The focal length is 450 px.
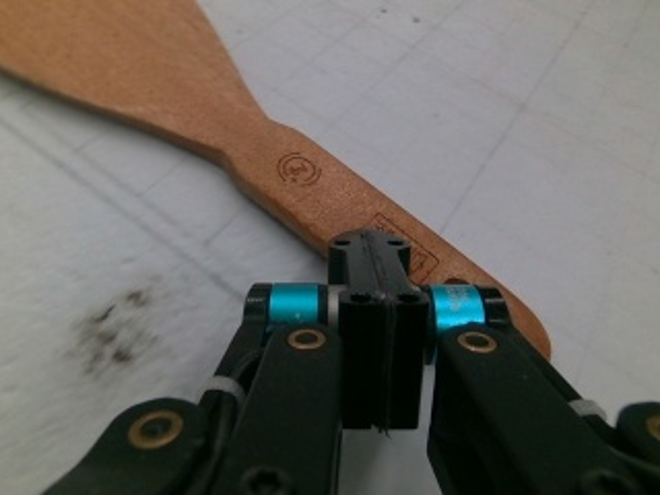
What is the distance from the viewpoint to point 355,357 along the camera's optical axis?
7.5 cm

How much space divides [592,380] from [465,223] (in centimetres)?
5.3

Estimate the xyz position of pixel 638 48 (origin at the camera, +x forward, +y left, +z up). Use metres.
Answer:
(0.207, -0.142, 0.092)

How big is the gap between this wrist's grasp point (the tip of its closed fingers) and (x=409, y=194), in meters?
0.036

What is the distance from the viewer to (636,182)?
157 mm

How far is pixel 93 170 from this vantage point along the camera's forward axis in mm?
121

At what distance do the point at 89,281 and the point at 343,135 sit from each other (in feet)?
0.280

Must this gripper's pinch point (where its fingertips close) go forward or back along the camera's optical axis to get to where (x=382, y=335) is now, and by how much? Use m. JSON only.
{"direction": "back", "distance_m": 0.041}

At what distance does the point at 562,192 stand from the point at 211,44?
0.127 m

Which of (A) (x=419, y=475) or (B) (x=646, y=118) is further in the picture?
(B) (x=646, y=118)

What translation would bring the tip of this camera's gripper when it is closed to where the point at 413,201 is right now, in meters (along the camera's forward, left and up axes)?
(0.021, -0.018, 0.021)

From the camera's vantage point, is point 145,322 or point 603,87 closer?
point 145,322

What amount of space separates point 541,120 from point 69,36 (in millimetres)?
161

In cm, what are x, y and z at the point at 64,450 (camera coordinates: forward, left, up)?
(8.6, 5.2, -4.0)

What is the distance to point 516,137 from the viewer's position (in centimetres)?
15.9

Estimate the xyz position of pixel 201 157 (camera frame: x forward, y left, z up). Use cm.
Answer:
(12.6, 3.6, 2.5)

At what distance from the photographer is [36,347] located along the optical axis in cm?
9.5

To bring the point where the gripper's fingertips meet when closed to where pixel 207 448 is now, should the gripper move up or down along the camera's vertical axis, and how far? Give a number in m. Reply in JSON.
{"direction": "down", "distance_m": 0.017}

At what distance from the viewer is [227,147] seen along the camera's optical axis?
0.120m

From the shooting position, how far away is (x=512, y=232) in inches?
5.34

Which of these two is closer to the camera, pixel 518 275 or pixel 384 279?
pixel 384 279

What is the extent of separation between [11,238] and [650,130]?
21.8 cm

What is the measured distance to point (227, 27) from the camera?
16.3 cm

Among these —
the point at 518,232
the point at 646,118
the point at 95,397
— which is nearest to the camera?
the point at 95,397

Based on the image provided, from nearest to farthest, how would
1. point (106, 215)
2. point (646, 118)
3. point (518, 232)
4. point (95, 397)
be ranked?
point (95, 397), point (106, 215), point (518, 232), point (646, 118)

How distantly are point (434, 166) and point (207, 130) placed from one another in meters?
0.071

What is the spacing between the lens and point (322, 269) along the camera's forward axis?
0.107 metres
